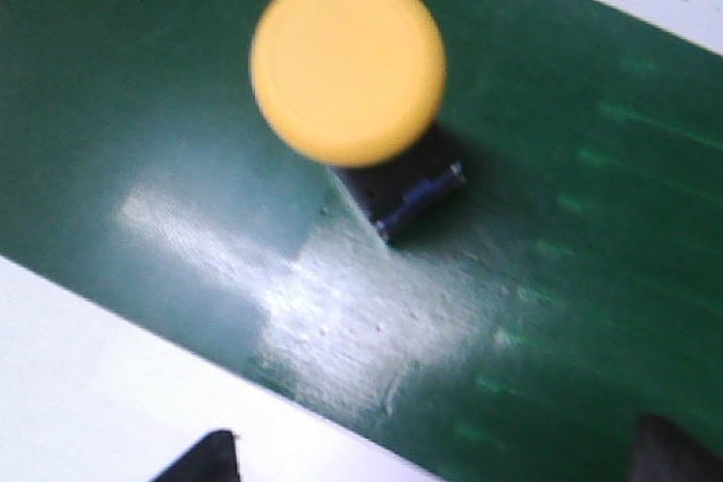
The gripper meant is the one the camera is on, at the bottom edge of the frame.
<question>How far forward of the tool tip is the yellow button, along the tool axis?</question>
<answer>2.8 centimeters</answer>
<question>Horizontal and vertical move so the jaws point at the yellow button?</question>
<answer>1.7 centimeters to the left; 6.6 centimeters up</answer>
